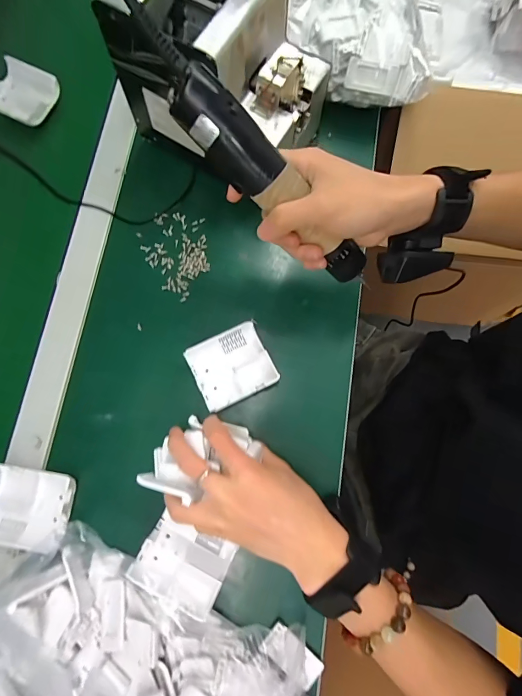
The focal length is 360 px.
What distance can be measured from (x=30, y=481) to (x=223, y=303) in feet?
0.88

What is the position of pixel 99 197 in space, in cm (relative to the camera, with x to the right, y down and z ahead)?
(-20.3, -18.7, 45.6)

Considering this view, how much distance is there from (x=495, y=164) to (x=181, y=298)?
0.48 m

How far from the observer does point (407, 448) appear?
410mm

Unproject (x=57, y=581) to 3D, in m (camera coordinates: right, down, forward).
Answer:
(-0.183, 0.210, 0.306)

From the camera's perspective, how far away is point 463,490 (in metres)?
0.30

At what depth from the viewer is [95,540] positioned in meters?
0.31

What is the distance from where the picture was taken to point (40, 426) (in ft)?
1.19

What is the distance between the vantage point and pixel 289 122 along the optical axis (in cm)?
36.6

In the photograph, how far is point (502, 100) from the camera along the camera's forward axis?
0.46m

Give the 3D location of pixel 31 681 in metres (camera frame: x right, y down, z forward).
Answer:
(-0.206, 0.300, 0.301)

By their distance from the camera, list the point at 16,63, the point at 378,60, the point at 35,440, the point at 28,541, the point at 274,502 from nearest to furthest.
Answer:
the point at 274,502 < the point at 28,541 < the point at 35,440 < the point at 378,60 < the point at 16,63

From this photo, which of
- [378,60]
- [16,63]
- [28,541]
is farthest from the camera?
[16,63]

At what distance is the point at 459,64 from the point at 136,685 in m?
0.86

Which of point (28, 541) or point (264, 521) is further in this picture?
point (28, 541)

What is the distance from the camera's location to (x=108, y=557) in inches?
11.97

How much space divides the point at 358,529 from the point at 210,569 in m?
0.22

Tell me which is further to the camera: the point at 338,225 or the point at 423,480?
the point at 423,480

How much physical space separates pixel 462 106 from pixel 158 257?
1.387 ft

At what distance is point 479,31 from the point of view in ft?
1.91

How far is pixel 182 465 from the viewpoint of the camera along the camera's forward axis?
0.29 m

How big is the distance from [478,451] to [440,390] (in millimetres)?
117

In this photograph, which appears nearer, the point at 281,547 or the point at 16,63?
the point at 281,547
